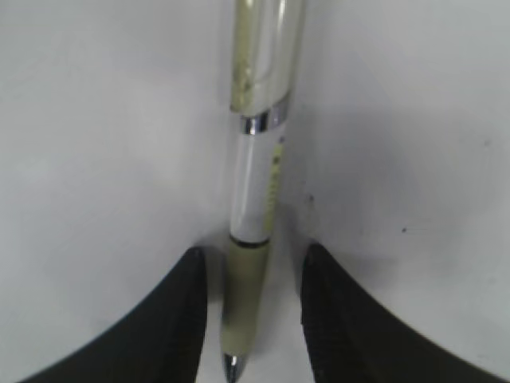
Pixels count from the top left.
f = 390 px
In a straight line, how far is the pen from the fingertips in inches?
2.7 in.

